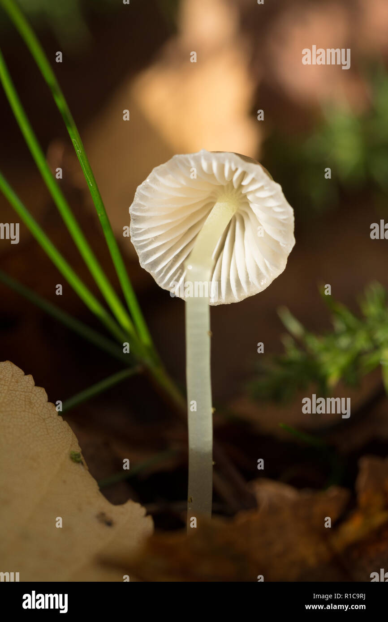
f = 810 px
> What distance separates the mushroom stem @ (202,357) from the camera?
9.0cm
> What's the camera depth reading for the mushroom @ (207,265)?
9.0cm
> How much distance separates the camera from the blade of grass @ (100,387)?
10.0cm
> How far is the spot at (26,498) away from the blade of grass @ (100,387)?
2.3cm
